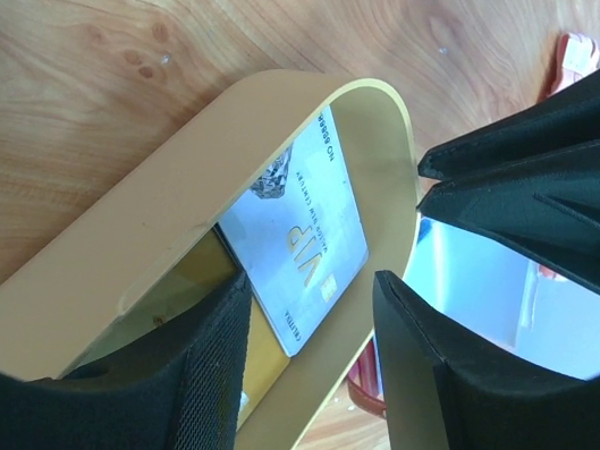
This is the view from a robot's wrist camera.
Question: How much deeper does the spot at 58,20 sit in the image than the spot at 470,367? Tell me briefly.
Answer: 3.8 cm behind.

Question: Which is farther from the spot the photo was taken from, the spot at 439,68 or the spot at 448,163? Tell me briefly.
Answer: Looks like the spot at 439,68.

Question: Range to the spot at 288,201? Answer in a sentence.
Answer: The spot at 288,201 sits about 15.3 cm away.

